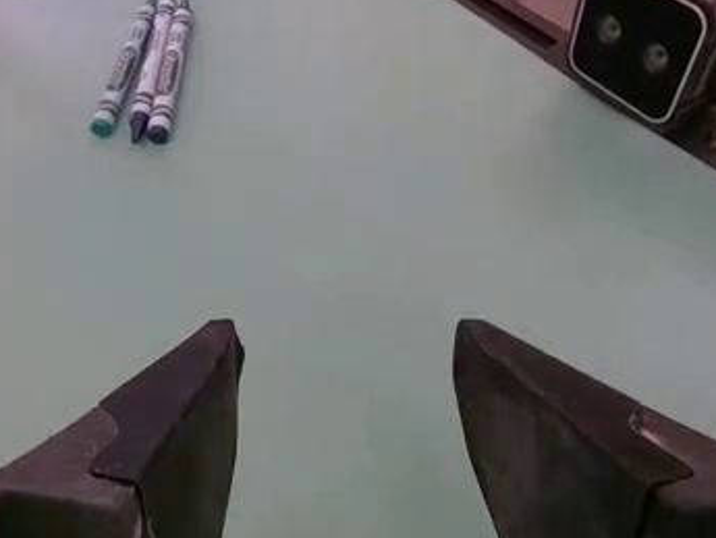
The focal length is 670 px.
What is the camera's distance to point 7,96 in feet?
0.981

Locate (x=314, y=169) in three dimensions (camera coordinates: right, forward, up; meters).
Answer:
(-0.016, 0.246, 0.037)

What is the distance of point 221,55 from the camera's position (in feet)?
0.972

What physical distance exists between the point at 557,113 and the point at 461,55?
5.0 cm

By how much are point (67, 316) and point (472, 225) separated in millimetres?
137

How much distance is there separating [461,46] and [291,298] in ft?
0.438

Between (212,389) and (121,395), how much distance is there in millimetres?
11

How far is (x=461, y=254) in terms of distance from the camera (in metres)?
0.215

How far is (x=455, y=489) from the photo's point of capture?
171 mm

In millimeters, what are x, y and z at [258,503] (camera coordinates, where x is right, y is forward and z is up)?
(-26, 174, -60)

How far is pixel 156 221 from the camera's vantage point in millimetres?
240

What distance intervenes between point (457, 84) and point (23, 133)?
7.35 inches

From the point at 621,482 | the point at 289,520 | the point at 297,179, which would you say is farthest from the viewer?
the point at 297,179

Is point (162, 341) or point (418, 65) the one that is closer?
point (162, 341)

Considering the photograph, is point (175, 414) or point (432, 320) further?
point (432, 320)

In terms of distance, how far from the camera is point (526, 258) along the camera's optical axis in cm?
21.1

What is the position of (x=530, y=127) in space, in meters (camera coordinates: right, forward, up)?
(0.060, 0.244, 0.050)

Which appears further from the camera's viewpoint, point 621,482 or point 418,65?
point 418,65

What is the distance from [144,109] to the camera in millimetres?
267

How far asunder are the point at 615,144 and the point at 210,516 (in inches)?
7.71

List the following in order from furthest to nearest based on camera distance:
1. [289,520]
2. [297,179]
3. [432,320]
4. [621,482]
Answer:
[297,179] > [432,320] > [289,520] > [621,482]

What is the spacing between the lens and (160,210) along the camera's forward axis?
242mm

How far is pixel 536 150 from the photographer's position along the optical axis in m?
0.237
